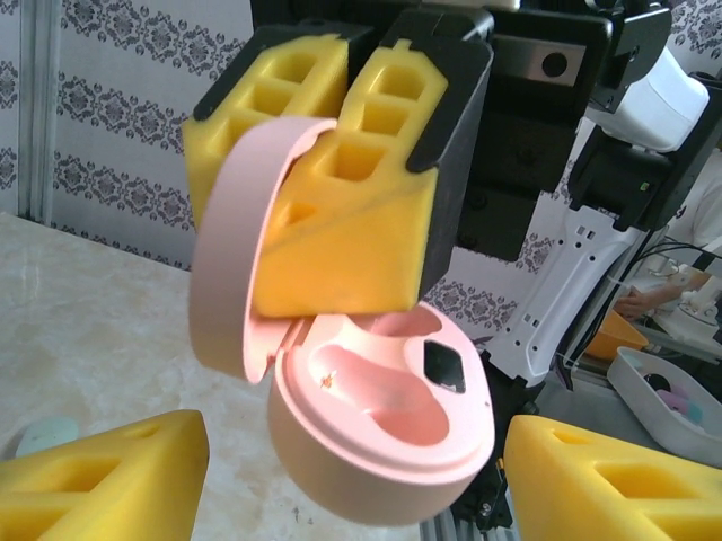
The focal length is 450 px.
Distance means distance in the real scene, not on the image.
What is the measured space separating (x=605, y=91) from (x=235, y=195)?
226 mm

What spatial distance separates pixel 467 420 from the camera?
0.074 m

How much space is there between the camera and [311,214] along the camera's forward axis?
8.1cm

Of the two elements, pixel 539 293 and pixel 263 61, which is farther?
pixel 539 293

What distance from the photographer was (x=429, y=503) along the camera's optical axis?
0.218 ft

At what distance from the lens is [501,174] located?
13.1 cm

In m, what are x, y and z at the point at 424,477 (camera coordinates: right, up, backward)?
(0.010, -0.029, -0.064)

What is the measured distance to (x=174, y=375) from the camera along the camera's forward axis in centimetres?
53.2

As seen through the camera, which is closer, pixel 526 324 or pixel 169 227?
pixel 526 324

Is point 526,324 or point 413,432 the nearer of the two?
point 413,432

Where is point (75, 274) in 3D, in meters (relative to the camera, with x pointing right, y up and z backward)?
(-0.408, 0.000, -0.644)

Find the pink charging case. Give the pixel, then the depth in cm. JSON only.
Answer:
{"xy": [384, 445], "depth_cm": 6.4}

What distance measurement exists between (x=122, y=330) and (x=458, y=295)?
1.830ft

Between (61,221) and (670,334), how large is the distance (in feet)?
4.920

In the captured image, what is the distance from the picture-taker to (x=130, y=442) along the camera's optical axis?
0.073 m

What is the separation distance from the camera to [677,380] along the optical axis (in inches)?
33.55

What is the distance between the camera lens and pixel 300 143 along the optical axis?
7.4 centimetres

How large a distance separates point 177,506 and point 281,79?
0.093 m
